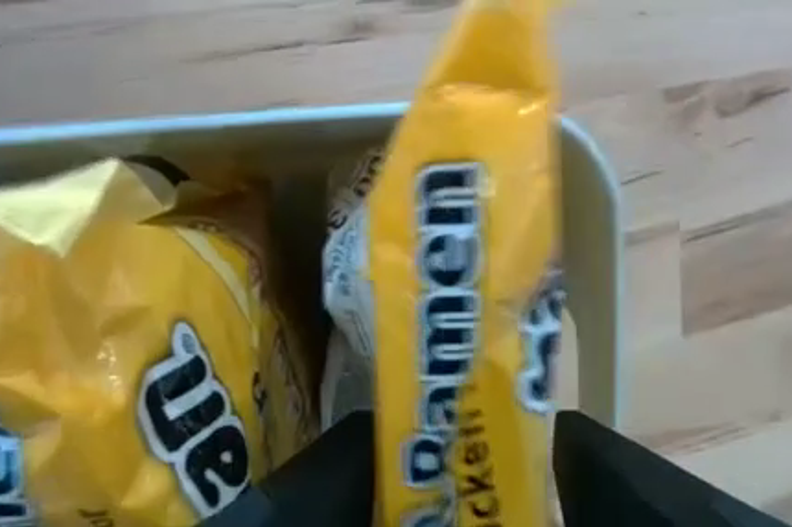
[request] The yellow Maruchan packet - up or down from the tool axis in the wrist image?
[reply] Up
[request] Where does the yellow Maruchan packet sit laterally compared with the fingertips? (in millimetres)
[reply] Left 4 mm
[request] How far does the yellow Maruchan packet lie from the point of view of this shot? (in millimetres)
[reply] 76 mm
